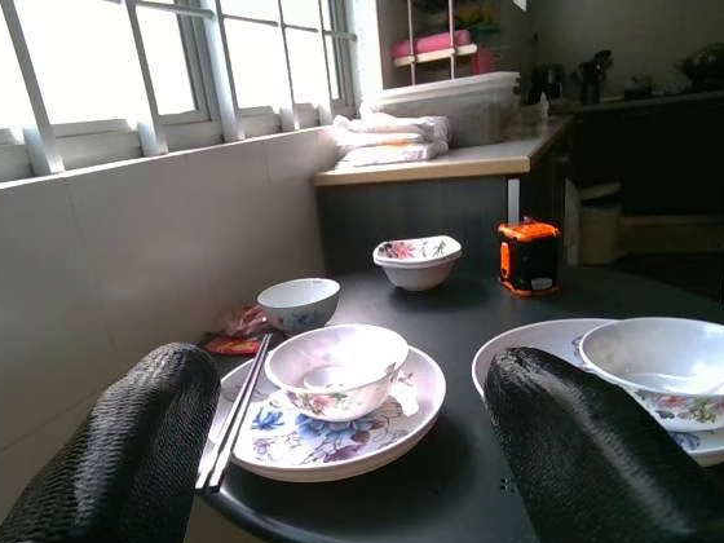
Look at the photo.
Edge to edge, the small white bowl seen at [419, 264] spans 4 in.
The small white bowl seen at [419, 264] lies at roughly 29 in from the camera.
